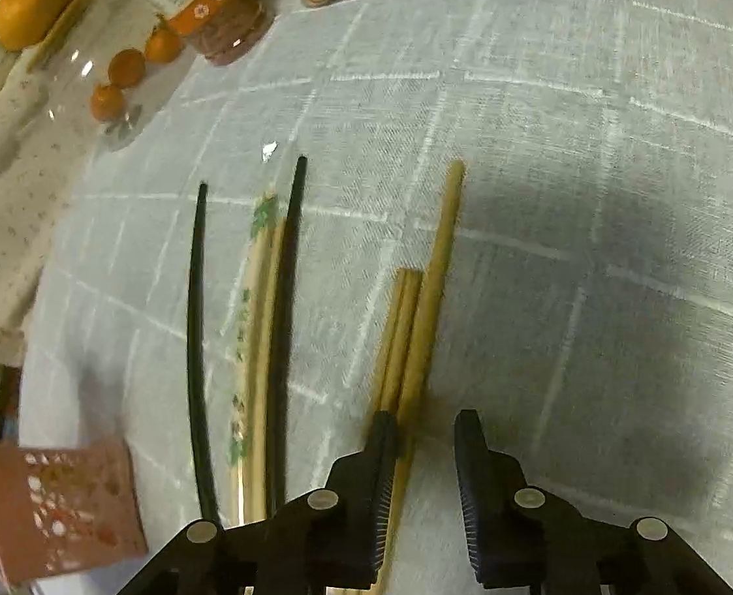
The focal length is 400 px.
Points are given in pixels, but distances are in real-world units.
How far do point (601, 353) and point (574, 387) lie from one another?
0.014m

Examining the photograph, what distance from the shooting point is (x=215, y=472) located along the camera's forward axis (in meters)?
0.162

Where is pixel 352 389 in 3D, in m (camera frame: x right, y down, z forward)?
(-0.005, 0.032, 0.141)

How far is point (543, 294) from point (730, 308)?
66 mm

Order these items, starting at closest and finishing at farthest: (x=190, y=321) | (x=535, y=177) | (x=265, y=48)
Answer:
(x=535, y=177) → (x=190, y=321) → (x=265, y=48)

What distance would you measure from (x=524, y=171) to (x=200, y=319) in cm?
15.6

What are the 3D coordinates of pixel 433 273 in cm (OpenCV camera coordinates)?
(2.3, -0.8, 13.6)

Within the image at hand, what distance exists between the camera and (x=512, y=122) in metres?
0.136

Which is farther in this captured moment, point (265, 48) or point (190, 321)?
point (265, 48)

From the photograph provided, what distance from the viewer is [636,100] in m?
0.116

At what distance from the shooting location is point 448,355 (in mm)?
129

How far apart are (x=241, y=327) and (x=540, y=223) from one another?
0.124 m

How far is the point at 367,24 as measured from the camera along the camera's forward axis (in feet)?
0.610

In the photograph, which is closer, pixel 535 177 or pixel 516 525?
pixel 516 525

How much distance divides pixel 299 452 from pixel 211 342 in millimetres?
68

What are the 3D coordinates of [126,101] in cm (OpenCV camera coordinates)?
(-23.6, -18.7, 30.2)

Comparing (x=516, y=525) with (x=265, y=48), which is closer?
(x=516, y=525)

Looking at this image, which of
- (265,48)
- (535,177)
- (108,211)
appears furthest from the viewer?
(108,211)

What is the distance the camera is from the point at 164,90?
0.272 meters

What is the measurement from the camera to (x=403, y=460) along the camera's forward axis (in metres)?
0.126

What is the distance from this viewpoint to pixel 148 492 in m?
0.183

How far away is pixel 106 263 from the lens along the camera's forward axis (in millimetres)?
246

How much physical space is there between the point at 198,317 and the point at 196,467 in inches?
2.78
